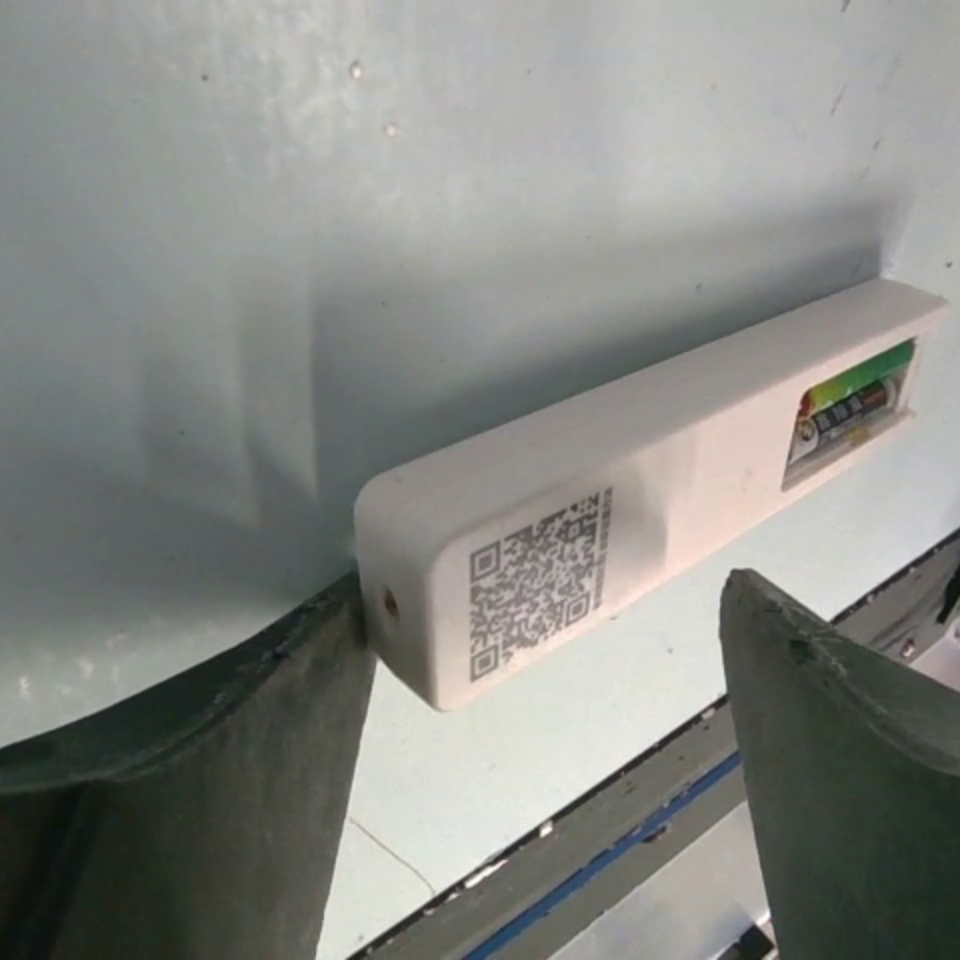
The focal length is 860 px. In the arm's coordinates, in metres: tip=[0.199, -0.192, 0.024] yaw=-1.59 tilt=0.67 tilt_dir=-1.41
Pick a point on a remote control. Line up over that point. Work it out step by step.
Remote control: pixel (635, 481)
Where the gripper would land: (541, 591)
Error right in the picture ≈ 0.015 m
Error up in the picture ≈ 0.020 m
Picture right, in the arm's axes = (cos(yaw), sin(yaw)) = (cos(-1.59), sin(-1.59)) = (-0.019, -1.000)
Picture up, in the arm's axes = (-sin(yaw), cos(yaw)) = (1.000, -0.019)
Move = error right × picture right + error up × picture up = 0.015 × (-0.019, -1.000) + 0.020 × (1.000, -0.019) = (0.020, -0.015) m
Goal = tip + move = (0.199, -0.192) + (0.020, -0.015) = (0.219, -0.207) m
Length of the move = √(0.020² + (-0.015)²) = 0.025 m
Already lined up (within 0.02 m)? 0.025 ≥ 0.02, so no
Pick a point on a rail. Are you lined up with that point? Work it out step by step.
Rail: pixel (621, 825)
Where the gripper would land: (541, 591)
Error right in the picture ≈ 0.054 m
Error up in the picture ≈ -0.203 m
Picture right, in the arm's axes = (cos(yaw), sin(yaw)) = (cos(-1.59), sin(-1.59)) = (-0.019, -1.000)
Picture up, in the arm's axes = (-sin(yaw), cos(yaw)) = (1.000, -0.019)
Move = error right × picture right + error up × picture up = 0.054 × (-0.019, -1.000) + (-0.203) × (1.000, -0.019) = (-0.204, -0.050) m
Goal = tip + move = (0.199, -0.192) + (-0.204, -0.050) = (-0.005, -0.242) m
Length of the move = √((-0.204)² + (-0.050)²) = 0.210 m
Lined up (within 0.02 m)? 0.210 ≥ 0.02, so no
